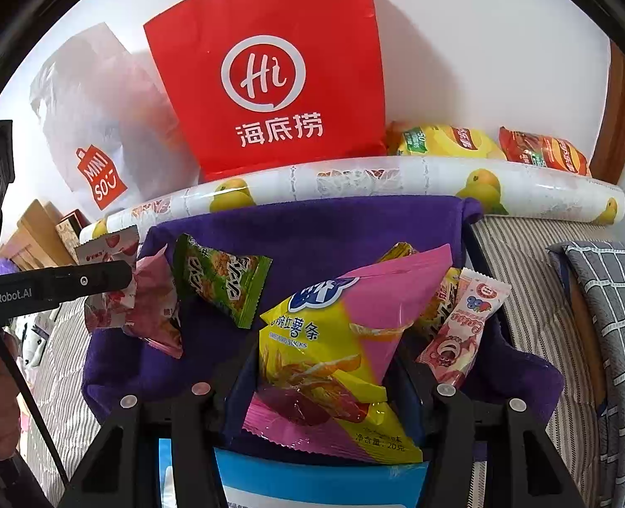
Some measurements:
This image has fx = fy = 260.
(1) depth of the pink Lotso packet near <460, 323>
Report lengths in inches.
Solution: 5.1 in
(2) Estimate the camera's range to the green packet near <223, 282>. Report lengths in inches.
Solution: 7.4 in
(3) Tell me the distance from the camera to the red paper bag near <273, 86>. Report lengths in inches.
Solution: 8.2 in
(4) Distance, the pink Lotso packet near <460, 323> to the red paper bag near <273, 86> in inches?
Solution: 10.0 in
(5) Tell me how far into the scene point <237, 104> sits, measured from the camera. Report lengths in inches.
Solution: 8.9 in
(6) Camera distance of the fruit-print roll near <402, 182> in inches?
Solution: 8.6 in
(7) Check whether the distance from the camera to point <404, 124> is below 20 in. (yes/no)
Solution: Yes
